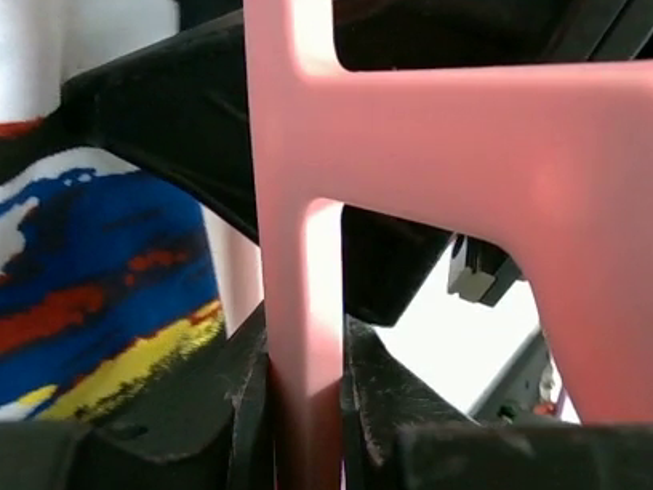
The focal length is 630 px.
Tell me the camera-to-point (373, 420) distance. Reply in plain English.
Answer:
Roughly 77 millimetres.
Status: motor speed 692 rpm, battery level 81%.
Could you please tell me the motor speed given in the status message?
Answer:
692 rpm
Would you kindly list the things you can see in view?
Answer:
I can see a pink object with openings, dark gripper fingers, large black shapes, a white surface with a blue, red and yellow pattern, and a bright white area.
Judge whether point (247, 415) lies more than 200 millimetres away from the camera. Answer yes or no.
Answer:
No.
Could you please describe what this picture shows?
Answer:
A smooth pink object with openings in it is seen close up between the dark gripper fingers, with black shapes and a colourful patterned surface behind it.
